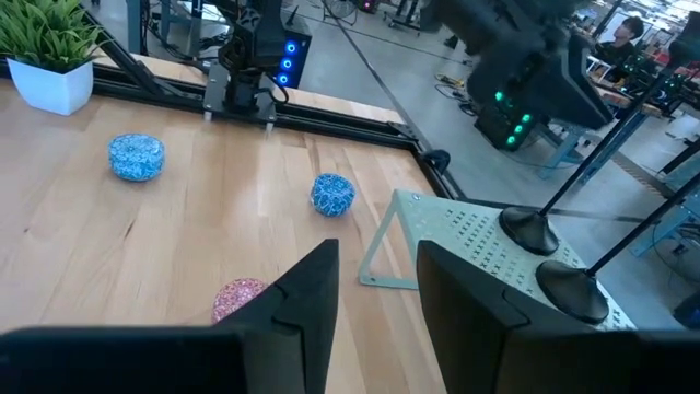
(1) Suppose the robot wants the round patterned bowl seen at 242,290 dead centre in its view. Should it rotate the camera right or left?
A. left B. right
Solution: A
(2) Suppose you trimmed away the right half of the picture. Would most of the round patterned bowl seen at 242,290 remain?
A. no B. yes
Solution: B
